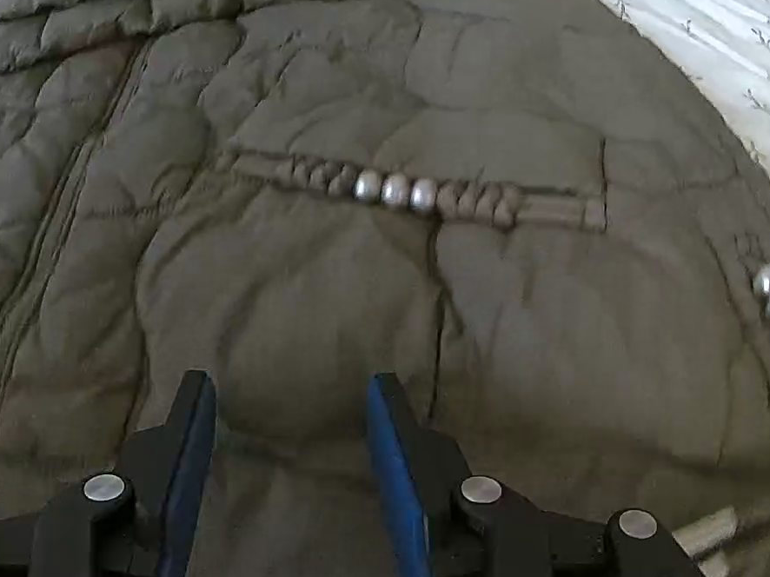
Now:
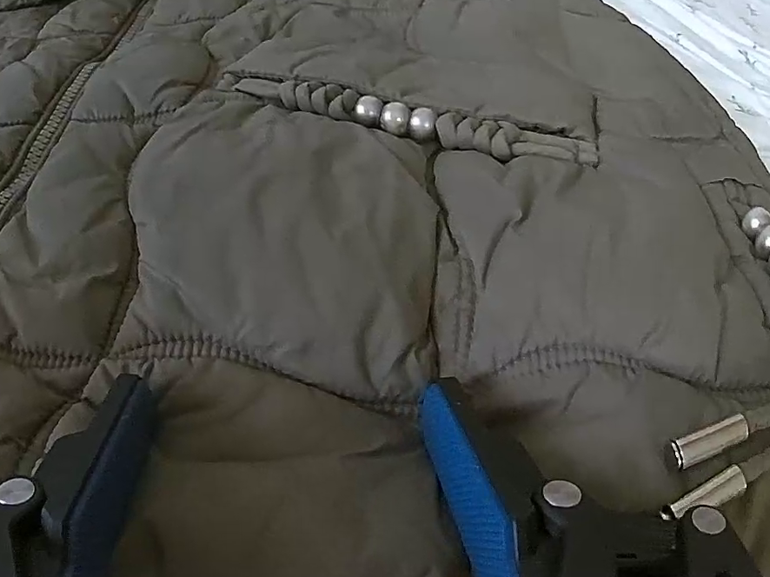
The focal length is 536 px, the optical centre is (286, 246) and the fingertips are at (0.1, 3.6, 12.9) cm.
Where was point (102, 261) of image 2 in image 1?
[114, 371]
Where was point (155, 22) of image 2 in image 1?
[149, 81]
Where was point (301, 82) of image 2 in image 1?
[298, 161]
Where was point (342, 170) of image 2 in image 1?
[341, 258]
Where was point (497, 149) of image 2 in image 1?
[500, 220]
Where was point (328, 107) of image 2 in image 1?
[327, 188]
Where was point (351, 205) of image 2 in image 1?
[350, 296]
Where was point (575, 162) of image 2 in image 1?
[581, 227]
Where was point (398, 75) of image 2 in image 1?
[396, 141]
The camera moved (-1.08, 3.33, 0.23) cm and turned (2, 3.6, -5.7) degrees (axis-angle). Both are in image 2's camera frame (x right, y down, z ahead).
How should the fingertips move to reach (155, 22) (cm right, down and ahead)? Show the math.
Same point in image 1: (149, 81)
Lens distortion: too large to triangulate
Estimated depth ≈ 26.3 cm
Right of the camera ≈ -7.0 cm
Down from the camera ≈ -12.0 cm
From the fingertips = (right, down, depth) - fingertips = (-7.0, -12.0, 26.3) - (0.1, 3.6, 12.9) = (-7.1, -15.6, 13.4) cm
Would the fingertips close on that exact spot? no
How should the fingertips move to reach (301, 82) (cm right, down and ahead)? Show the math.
Same point in image 1: (298, 161)
Lens distortion: small
Without the rotation = (298, 161) rotated by (-2, -3.6, 5.7) degrees = (272, 180)
Parallax in y = 180 - 82 = 98 px
Pixels from centre = 180 - 246 = -66 px
Depth = (focal length * move down - pixels from centre * move ahead) / parallax = (536 * 3.33 - (-66) * 0.23) / 98 = (1784.88 - (-15.18)) / 98 = 1800.06 / 98 = 18.4 cm
Right of the camera ≈ 0.5 cm
Down from the camera ≈ -5.8 cm
From the fingertips = (right, down, depth) - fingertips = (0.5, -5.8, 18.4) - (0.1, 3.6, 12.9) = (0.4, -9.4, 5.5) cm
Would the fingertips close on that exact spot? no
